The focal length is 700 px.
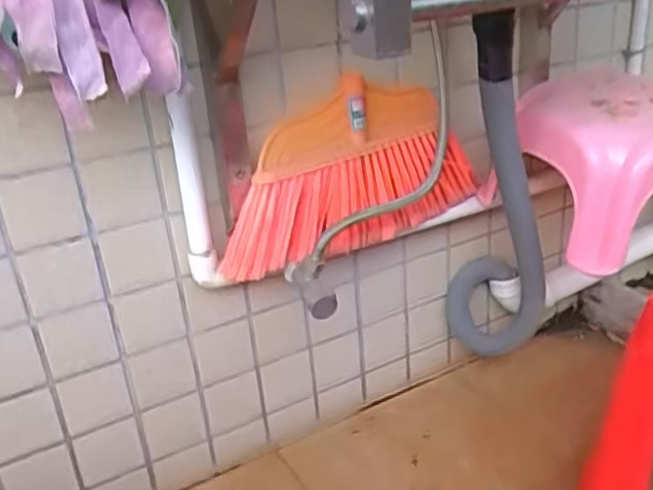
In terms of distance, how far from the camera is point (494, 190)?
920mm

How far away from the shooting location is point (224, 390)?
91.7cm

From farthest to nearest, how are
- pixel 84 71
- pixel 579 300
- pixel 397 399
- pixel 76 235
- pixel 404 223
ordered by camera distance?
pixel 579 300
pixel 397 399
pixel 404 223
pixel 76 235
pixel 84 71

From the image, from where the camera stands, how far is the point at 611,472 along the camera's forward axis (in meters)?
0.642

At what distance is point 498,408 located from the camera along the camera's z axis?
1.013 meters

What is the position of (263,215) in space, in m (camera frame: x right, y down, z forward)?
(-0.068, -0.032, 0.761)

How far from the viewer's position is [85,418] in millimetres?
831

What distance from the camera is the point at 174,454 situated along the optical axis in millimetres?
900

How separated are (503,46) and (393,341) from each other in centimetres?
47.2

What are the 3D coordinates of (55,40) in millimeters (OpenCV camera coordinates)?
(-200, -151, 533)

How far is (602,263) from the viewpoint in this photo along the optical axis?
0.800 metres

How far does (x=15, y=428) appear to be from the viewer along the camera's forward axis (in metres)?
0.790

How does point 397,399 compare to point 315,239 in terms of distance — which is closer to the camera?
point 315,239

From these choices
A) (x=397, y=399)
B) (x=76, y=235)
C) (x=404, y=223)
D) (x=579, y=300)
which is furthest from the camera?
(x=579, y=300)

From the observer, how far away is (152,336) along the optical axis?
0.830m

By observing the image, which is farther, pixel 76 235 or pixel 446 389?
pixel 446 389

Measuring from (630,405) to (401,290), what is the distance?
433 millimetres

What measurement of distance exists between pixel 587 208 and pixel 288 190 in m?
0.344

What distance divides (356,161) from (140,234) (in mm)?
260

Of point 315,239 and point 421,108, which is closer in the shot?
point 315,239

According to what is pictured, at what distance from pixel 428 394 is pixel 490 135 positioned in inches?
16.82

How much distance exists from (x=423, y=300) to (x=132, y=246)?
44.0 centimetres

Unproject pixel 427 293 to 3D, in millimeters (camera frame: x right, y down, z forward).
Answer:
(149, 71, 1033)
